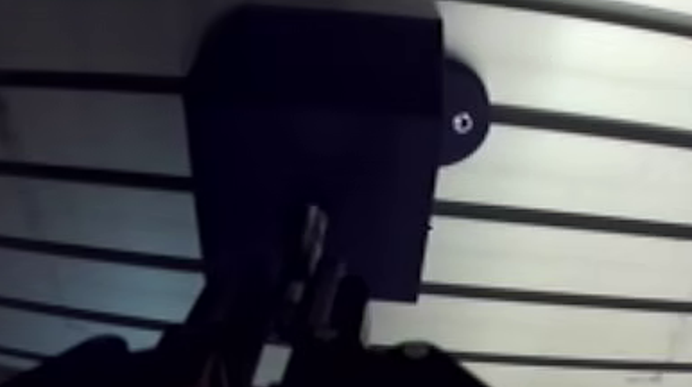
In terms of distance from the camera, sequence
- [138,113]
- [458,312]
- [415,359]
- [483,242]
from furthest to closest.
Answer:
[458,312] → [483,242] → [138,113] → [415,359]

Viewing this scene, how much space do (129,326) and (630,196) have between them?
0.886ft

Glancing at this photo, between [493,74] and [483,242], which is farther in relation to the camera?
[483,242]

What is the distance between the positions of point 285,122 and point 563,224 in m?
0.16

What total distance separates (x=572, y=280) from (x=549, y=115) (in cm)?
9.1

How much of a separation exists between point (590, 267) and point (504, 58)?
4.69 inches

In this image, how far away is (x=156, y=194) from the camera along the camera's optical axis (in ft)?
1.00

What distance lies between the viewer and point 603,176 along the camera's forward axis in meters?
0.28

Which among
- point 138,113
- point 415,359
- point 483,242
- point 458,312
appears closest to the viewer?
point 415,359

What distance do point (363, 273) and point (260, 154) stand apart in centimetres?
5.4

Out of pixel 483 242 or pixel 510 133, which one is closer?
pixel 510 133

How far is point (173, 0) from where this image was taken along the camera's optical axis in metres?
0.25

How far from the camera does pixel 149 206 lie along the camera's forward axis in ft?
1.02

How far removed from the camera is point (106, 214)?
1.040ft

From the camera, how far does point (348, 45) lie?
22.1cm

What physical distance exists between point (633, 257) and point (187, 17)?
0.736ft

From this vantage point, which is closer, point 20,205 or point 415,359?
point 415,359

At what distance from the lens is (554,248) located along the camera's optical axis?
30.3 cm

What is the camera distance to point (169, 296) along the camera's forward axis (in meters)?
0.35

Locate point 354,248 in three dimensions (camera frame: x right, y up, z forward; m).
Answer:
(0.003, -0.017, 0.218)

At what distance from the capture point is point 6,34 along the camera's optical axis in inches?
10.25

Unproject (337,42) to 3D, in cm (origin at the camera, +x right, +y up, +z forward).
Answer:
(-0.3, 5.0, 22.2)

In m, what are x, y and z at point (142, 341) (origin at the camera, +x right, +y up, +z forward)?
(-0.117, -0.083, 0.373)
